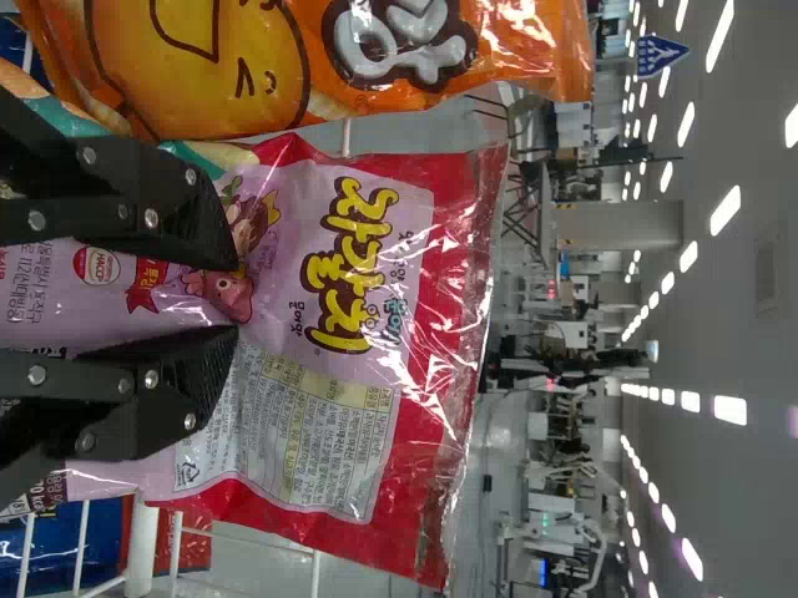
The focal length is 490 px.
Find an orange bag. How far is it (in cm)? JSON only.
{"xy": [162, 69], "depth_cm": 17.8}
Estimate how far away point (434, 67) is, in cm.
18.5
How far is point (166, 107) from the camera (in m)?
0.185
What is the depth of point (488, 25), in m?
0.181
